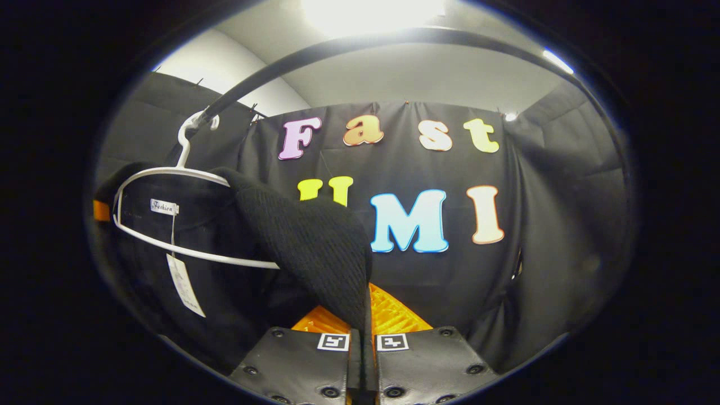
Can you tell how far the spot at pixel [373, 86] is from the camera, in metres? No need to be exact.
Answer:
Close to 1.97 metres.
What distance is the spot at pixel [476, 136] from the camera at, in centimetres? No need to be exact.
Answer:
75 centimetres or so.
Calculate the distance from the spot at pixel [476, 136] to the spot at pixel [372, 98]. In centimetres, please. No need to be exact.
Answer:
211 centimetres or so.
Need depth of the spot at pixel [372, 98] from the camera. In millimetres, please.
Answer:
Roughly 2246 millimetres.
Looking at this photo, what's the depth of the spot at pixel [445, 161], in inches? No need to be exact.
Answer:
About 30 inches from the camera.
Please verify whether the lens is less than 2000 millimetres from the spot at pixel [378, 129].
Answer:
yes
